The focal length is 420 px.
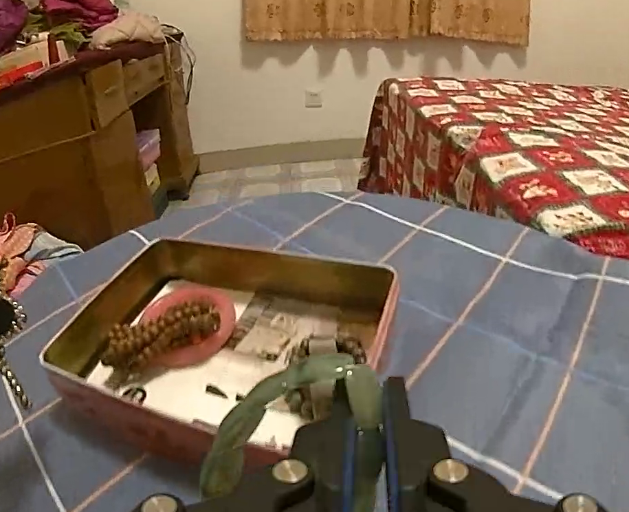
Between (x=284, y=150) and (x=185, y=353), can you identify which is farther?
(x=284, y=150)

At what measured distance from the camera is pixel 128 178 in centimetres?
127.1

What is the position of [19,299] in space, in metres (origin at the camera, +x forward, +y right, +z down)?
(0.343, -0.296, 0.037)

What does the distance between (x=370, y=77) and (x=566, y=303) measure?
2084 mm

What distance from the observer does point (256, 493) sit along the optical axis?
6.5cm

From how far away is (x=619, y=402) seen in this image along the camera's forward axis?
0.199 meters

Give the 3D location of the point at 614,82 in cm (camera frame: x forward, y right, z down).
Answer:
(204.2, 188.1, -117.4)

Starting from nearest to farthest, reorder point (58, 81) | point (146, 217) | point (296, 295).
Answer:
1. point (296, 295)
2. point (58, 81)
3. point (146, 217)

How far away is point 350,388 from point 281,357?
7.17 inches

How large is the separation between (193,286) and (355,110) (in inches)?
81.09

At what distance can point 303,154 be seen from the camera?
229.4 cm

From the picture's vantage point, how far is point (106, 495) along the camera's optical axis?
0.619 ft

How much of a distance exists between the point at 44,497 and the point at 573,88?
69.94 inches

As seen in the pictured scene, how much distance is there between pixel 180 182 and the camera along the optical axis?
1.971 meters

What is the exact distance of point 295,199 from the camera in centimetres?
45.6

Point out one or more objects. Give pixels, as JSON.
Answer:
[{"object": "green bangle", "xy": [280, 399]}]

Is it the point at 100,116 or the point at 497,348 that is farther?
the point at 100,116

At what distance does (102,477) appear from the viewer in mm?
199
